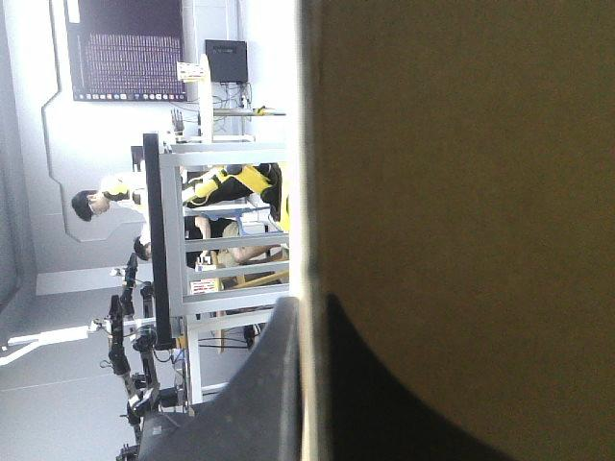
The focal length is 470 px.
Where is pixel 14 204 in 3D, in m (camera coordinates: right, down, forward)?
(-3.040, -0.030, 5.059)

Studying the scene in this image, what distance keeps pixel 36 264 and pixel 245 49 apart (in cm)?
332.8

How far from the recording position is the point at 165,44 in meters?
5.34

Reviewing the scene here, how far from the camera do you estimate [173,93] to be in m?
5.44

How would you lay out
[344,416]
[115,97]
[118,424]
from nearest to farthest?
[344,416] < [118,424] < [115,97]

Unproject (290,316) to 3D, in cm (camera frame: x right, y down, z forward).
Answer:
(-0.3, 2.4, 10.3)

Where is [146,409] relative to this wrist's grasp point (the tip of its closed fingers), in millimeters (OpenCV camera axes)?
(-1137, 1438, 3348)

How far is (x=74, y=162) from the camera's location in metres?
5.26

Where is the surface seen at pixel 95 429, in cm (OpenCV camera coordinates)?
(-164.7, 177.0, 380.5)

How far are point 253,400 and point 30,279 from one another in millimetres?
6037

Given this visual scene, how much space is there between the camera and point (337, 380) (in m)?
0.08

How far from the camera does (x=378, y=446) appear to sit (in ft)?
0.20

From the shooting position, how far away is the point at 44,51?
16.343ft

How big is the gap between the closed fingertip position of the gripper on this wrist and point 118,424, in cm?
435.9

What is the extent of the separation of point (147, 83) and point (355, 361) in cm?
572.6

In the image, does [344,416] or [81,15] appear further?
[81,15]

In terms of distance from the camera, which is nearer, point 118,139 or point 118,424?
point 118,424

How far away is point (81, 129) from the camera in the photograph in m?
5.22

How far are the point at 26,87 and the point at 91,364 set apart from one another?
290.8cm

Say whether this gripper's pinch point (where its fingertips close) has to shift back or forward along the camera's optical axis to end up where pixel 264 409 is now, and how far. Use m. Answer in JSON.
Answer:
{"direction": "back", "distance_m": 0.049}

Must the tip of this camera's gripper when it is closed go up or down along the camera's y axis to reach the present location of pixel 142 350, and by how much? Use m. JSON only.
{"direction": "down", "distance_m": 0.992}

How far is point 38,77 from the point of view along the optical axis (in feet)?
16.42

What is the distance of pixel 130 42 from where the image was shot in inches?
205.83

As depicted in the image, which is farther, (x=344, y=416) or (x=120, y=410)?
(x=120, y=410)

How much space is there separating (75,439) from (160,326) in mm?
1711

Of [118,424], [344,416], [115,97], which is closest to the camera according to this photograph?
[344,416]

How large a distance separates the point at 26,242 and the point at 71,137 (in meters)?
1.24
